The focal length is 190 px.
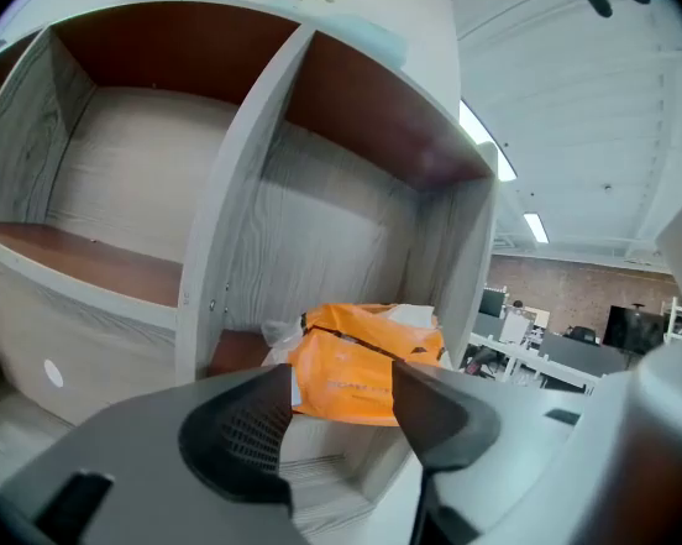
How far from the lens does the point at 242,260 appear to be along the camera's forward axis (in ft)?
0.677

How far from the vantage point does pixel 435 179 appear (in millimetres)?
240

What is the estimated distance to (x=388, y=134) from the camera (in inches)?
7.12

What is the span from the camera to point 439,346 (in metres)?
0.141

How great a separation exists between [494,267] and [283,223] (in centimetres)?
570.1

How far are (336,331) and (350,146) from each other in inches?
9.16

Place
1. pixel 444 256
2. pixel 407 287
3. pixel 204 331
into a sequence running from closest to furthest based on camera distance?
1. pixel 204 331
2. pixel 444 256
3. pixel 407 287

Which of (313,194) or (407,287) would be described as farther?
(407,287)

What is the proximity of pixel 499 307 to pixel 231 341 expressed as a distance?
2.561 meters

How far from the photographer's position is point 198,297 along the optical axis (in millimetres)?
81

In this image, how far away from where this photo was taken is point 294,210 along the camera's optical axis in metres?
0.221

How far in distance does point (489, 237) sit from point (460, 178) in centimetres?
9.4

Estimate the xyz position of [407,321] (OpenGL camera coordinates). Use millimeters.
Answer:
(54, -41, -145)

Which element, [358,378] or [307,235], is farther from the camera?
[307,235]

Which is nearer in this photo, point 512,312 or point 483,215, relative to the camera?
point 483,215

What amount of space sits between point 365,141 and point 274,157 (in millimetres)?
114

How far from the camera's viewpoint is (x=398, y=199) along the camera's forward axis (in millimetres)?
279

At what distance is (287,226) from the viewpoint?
221 millimetres

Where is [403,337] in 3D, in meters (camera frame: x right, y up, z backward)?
(0.048, -0.051, -0.136)

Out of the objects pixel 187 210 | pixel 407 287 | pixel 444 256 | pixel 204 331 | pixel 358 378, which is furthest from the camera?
pixel 407 287

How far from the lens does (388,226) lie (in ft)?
0.914

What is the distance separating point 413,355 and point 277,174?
0.785ft

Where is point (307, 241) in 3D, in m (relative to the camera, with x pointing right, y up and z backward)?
(-0.043, 0.039, -0.233)
